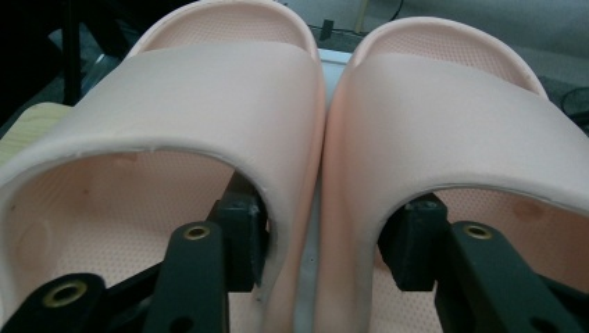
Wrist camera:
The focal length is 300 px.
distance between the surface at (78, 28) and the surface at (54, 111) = 1.14 metres
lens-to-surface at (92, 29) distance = 1.28 metres
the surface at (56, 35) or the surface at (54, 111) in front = the surface at (54, 111)
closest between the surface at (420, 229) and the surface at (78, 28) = the surface at (420, 229)
